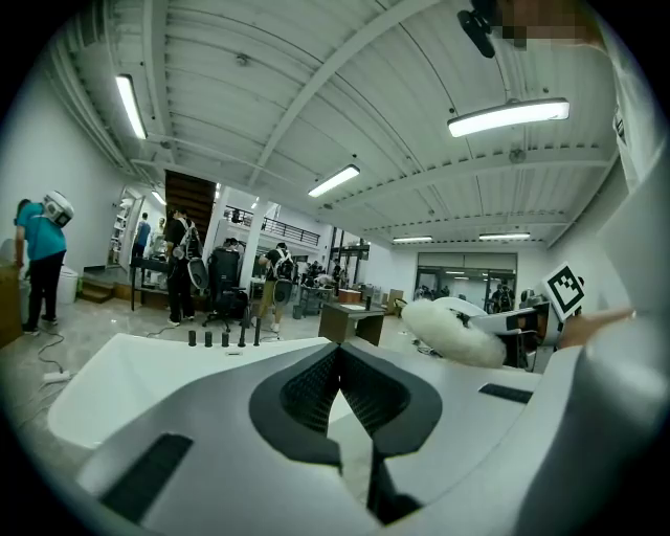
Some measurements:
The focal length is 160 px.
Query: What's the depth of pixel 419,164 in this frame?
A) 1.83 m B) 0.90 m C) 7.53 m D) 3.71 m
Result: A
Query: Quick one: pixel 230,331 nearer the lens than pixel 338,187?
A) No B) Yes
Result: B
Query: Along the viewing direction, how far away is pixel 213,171?
A) 5.04 m B) 2.31 m
Result: B
Query: Tell me if pixel 373,209 is beyond 8 m from the camera.
A) Yes B) No
Result: B
Query: How far do you reckon pixel 338,187 is from pixel 245,292?
A) 1.34 m B) 2.79 m
Result: B
Query: Can you see whether pixel 466,192 or pixel 245,292 is farther from the camera?
A) pixel 245,292 B) pixel 466,192
Result: A
